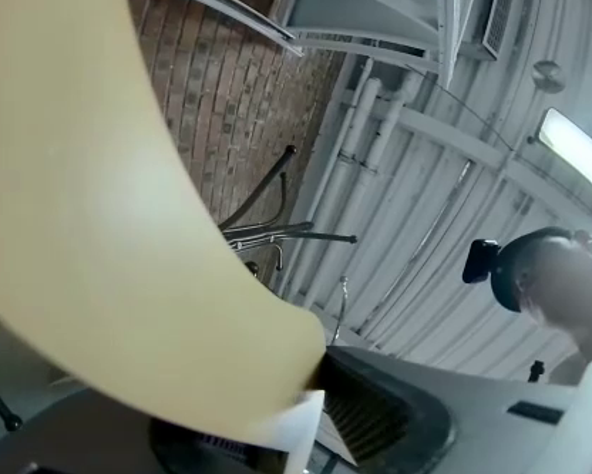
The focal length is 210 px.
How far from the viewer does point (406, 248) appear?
1.595 metres

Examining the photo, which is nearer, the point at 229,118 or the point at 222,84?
the point at 222,84

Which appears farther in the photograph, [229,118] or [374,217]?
[374,217]

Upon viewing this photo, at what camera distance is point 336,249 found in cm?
153.2

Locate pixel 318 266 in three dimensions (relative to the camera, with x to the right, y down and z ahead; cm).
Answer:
(17.5, 23.8, 168.0)

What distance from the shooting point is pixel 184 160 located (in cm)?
73.2

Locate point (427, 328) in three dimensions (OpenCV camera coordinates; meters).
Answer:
(1.171, 0.809, 1.644)

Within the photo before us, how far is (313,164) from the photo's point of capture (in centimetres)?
148.4

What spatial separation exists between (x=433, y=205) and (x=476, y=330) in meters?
1.141

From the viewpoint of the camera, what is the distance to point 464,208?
1278 millimetres

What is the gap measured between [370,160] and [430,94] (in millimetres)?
733

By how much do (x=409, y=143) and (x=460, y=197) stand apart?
52.9cm

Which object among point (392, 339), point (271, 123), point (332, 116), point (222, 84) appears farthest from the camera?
point (392, 339)

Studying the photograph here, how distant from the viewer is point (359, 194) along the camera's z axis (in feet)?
4.247

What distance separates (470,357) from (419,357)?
48.6 cm

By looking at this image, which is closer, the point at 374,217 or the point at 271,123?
the point at 271,123

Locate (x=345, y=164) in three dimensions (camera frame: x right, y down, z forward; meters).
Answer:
(0.305, -0.454, 1.281)

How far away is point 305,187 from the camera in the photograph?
5.167 feet

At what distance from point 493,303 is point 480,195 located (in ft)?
2.829

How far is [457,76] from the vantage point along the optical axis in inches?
41.36

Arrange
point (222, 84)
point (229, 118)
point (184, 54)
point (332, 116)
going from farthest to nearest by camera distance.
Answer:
point (332, 116), point (229, 118), point (222, 84), point (184, 54)

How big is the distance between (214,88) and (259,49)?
26.2 cm

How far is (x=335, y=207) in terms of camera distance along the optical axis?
144.2 cm
